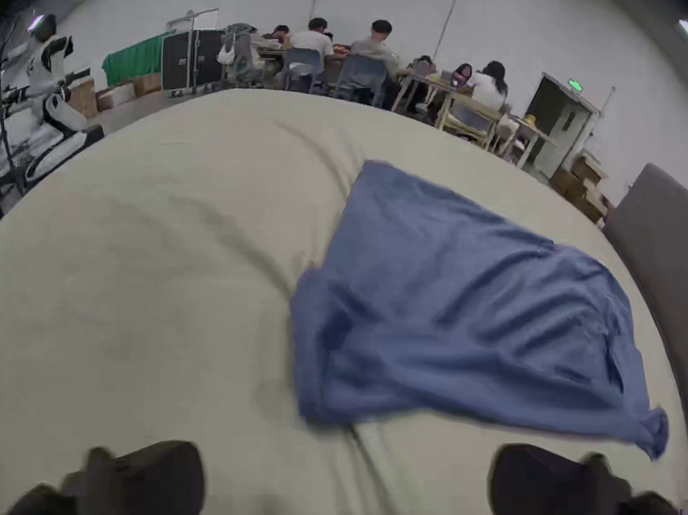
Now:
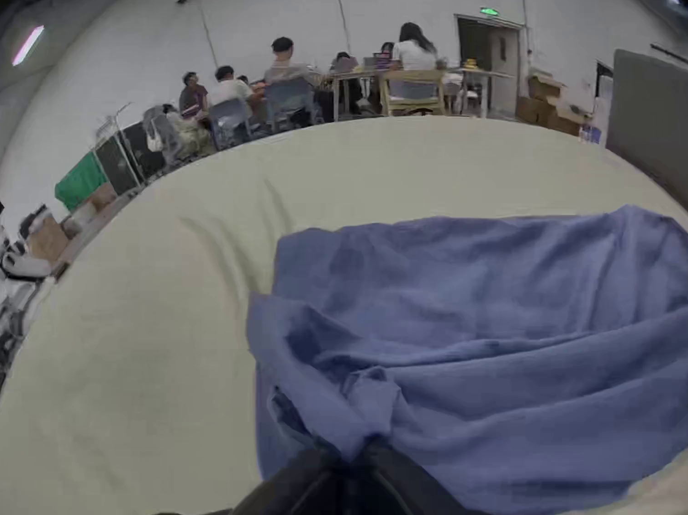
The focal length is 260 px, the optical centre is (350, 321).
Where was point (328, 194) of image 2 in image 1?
[394, 155]
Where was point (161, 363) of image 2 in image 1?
[271, 183]
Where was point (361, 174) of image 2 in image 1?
[417, 155]
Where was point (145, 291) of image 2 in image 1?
[246, 148]
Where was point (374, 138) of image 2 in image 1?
[430, 139]
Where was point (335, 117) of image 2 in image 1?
[393, 108]
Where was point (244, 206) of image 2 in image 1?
[332, 135]
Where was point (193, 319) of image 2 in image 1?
[300, 173]
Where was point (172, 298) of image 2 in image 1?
[277, 158]
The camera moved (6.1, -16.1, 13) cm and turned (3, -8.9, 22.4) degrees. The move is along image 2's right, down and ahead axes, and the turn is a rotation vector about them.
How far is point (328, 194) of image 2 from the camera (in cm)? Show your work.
Match in image 1: (394, 155)
Lens distortion: too large to triangulate
Depth ≈ 34.7 cm
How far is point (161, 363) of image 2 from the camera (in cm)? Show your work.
Match in image 1: (271, 183)
Lens distortion: too large to triangulate
Depth ≈ 19.9 cm
